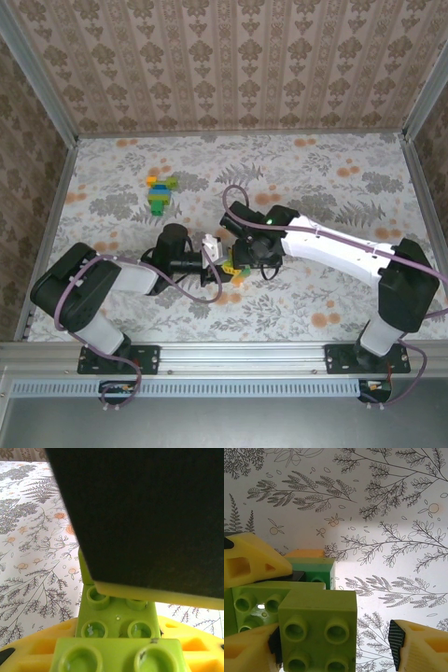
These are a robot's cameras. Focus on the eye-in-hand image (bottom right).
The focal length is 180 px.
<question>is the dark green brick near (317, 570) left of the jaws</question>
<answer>yep</answer>
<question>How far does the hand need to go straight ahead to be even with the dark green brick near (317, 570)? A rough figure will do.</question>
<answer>That'd be 3 centimetres.</answer>
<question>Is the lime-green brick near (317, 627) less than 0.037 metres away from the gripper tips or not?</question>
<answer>yep</answer>
